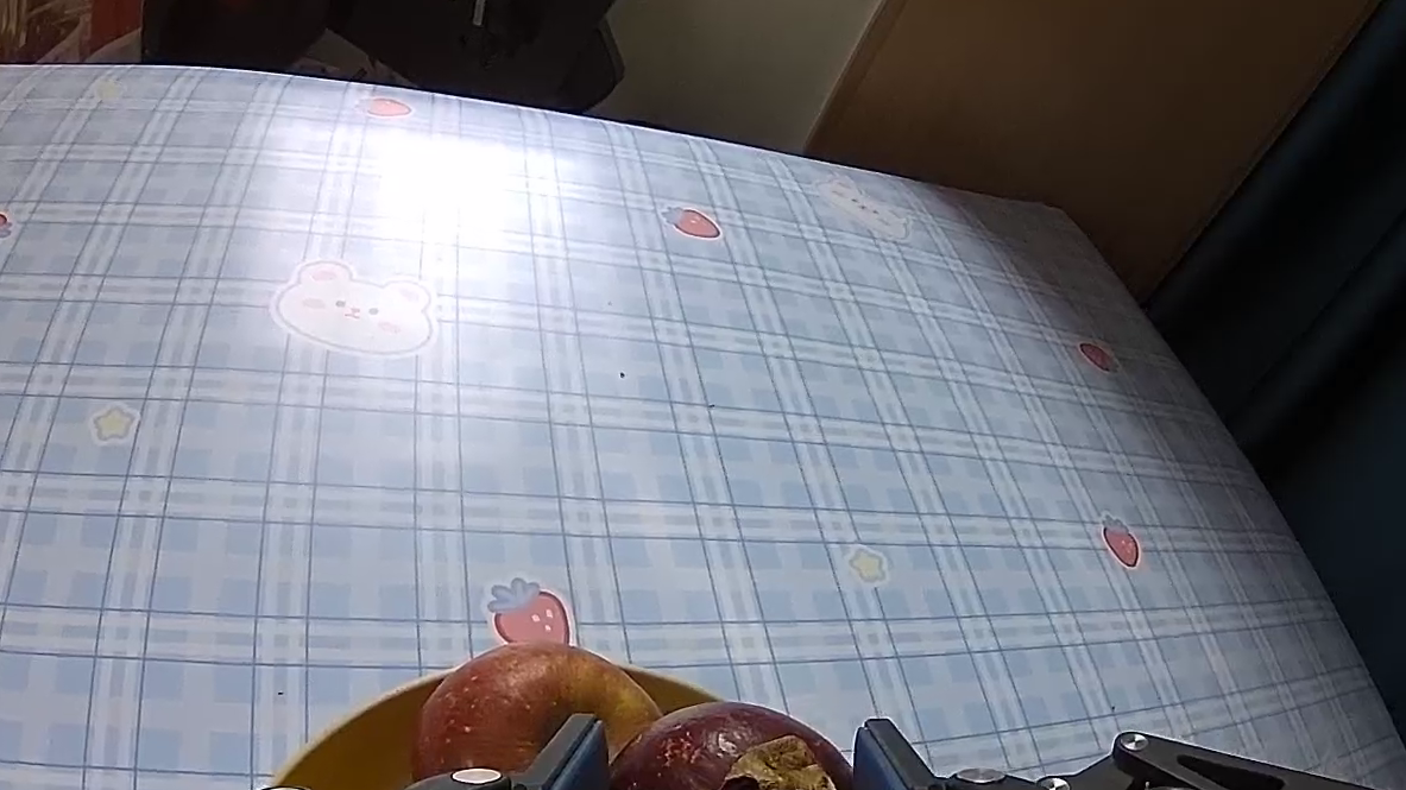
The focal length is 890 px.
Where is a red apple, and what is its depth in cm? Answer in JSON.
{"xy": [505, 700], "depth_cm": 19.3}
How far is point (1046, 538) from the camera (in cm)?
39.8
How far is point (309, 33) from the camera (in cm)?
95.7
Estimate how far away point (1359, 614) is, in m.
0.49
